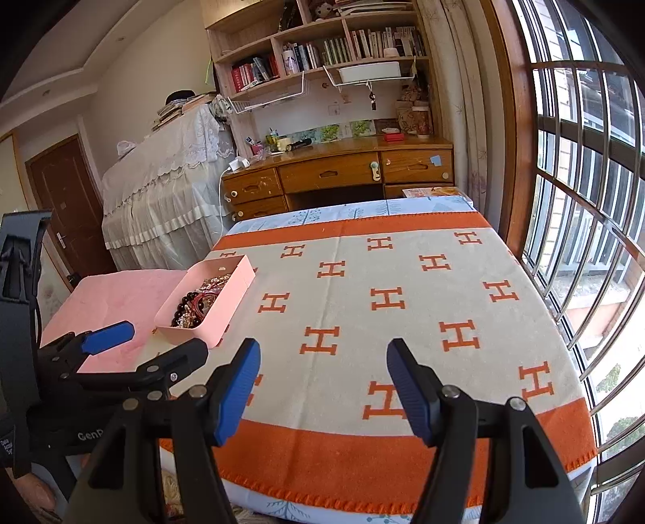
Less than 800 millimeters from the camera: is that where the tray at pixel (220, 310) is?
Answer:
Yes.
Relative to the camera, is the surface at (442, 413) farther off than the surface at (417, 136)?
Answer:
No.
What's the camera depth reading for the surface at (227, 116) in mm?
Answer:
1136
How far off is the surface at (262, 222) from whoever took this picture in mm?
Answer:
670
The surface at (428, 136) is how far from the camera in mm?
Answer:
1022
Which is farther from the spot the photo was taken from, the surface at (187, 108) or the surface at (330, 328)?
Answer:
surface at (187, 108)
What's the spatial distance between the tray at pixel (220, 310) and the surface at (187, 108) in mm?
Answer:
1539
